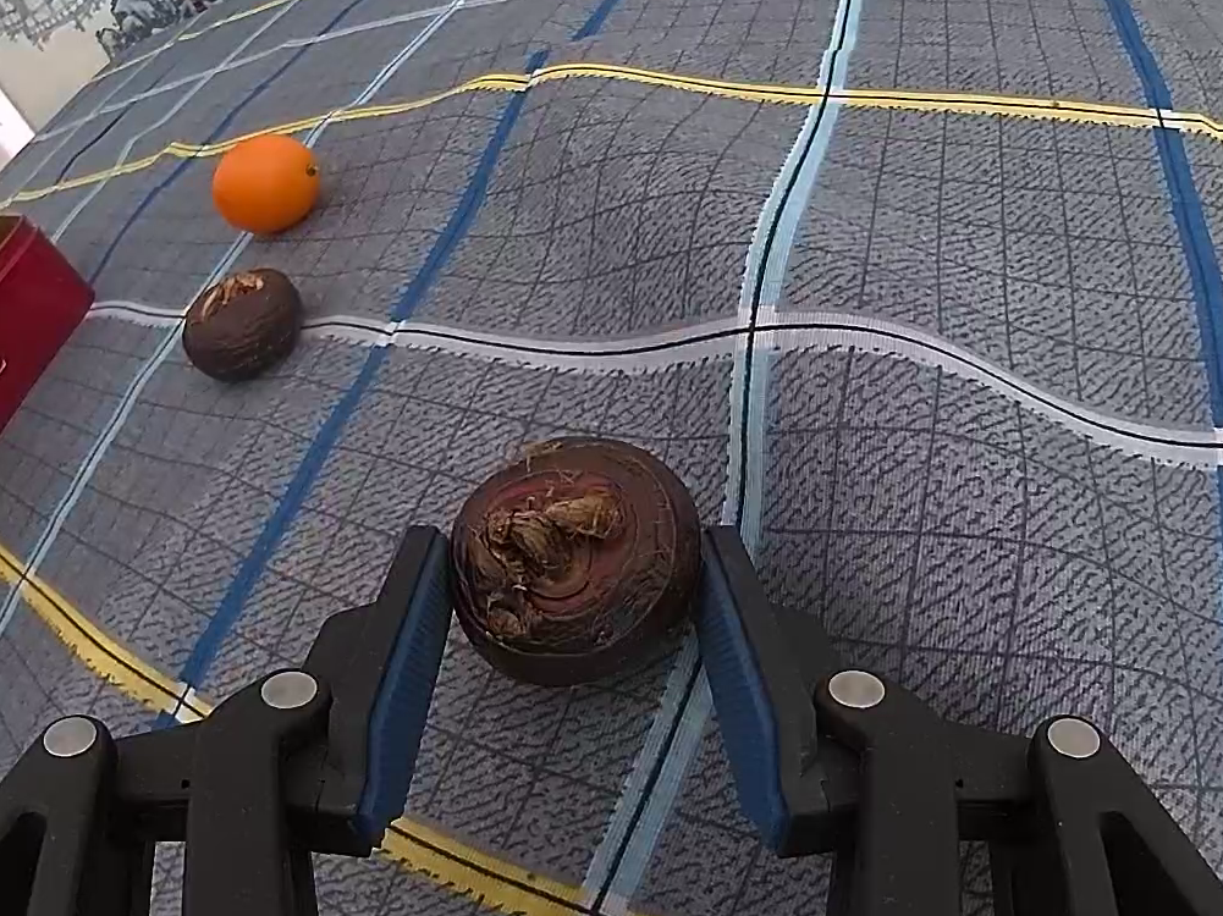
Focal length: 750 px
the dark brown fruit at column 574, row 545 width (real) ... 3.8 centimetres
